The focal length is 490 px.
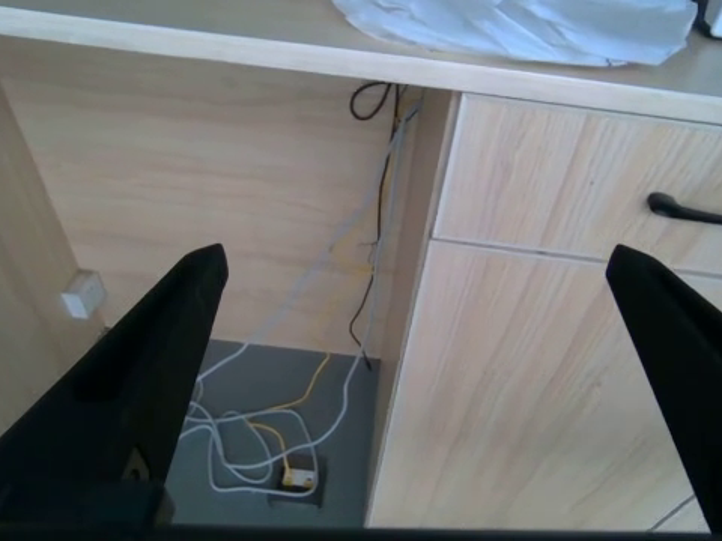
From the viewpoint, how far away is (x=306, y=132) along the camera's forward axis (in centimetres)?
92.0

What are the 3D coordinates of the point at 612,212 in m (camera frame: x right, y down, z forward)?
(0.202, -0.046, 0.394)

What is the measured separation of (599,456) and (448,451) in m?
0.198

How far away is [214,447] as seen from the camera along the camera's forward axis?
1131 millimetres

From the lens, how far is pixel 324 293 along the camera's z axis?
117.6 cm

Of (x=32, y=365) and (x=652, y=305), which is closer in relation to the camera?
(x=652, y=305)

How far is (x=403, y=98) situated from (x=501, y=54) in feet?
1.752

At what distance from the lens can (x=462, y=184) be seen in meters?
0.392

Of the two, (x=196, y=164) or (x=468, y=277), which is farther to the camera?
(x=196, y=164)

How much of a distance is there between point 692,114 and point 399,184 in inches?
25.07

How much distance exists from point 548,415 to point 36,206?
102.1 cm

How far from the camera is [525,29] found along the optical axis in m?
0.311

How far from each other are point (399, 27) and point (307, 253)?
78.4cm

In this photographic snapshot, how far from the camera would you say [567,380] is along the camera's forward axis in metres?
0.546

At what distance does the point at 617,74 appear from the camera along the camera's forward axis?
33.4 centimetres

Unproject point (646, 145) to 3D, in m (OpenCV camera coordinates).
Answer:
(0.206, -0.091, 0.354)

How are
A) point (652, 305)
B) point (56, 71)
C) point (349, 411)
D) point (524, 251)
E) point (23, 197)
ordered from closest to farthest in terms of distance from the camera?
point (652, 305), point (524, 251), point (56, 71), point (23, 197), point (349, 411)

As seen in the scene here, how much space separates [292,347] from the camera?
1.311 m

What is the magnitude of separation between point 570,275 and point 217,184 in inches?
29.86

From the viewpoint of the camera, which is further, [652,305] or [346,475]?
[346,475]

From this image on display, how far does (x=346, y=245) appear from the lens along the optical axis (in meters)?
1.075

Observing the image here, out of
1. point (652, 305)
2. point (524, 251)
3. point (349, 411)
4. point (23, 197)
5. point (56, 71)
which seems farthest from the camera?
point (349, 411)

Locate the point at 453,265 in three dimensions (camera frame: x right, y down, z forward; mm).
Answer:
(83, -5, 448)
